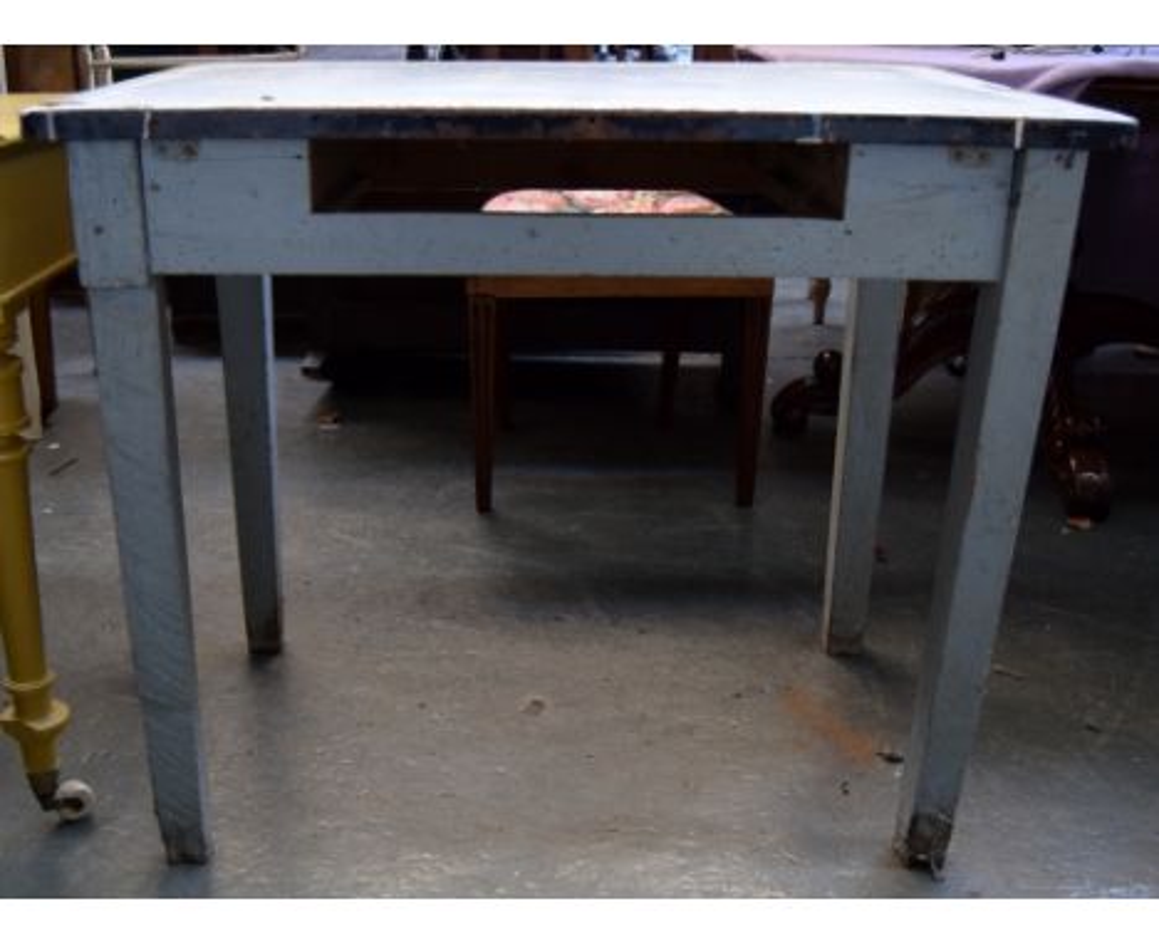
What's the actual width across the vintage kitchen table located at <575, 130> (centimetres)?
79.9

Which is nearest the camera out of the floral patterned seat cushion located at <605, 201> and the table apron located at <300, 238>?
table apron

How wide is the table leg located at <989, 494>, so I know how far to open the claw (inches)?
2.2

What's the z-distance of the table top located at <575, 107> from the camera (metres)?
1.445

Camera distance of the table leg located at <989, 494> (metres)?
1.613

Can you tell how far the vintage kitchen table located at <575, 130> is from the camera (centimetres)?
144.4

